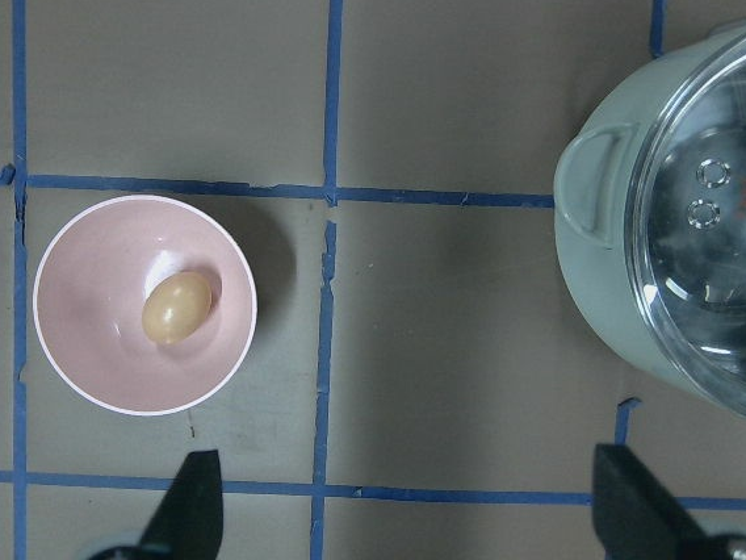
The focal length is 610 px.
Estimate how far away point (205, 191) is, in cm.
46.9
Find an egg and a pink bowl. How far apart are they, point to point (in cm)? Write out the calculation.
Egg: at (177, 304), depth ≈ 43.9 cm
Pink bowl: at (99, 271), depth ≈ 45.3 cm
Offset across the image ≈ 6.7 cm
Depth offset = 45.3 - 43.9 = 1.4 cm
Straight-line distance = √(offset across the image² + depth offset²) = √(6.7² + 1.4²) = 6.8 cm
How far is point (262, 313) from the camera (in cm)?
47.7
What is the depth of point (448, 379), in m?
0.481
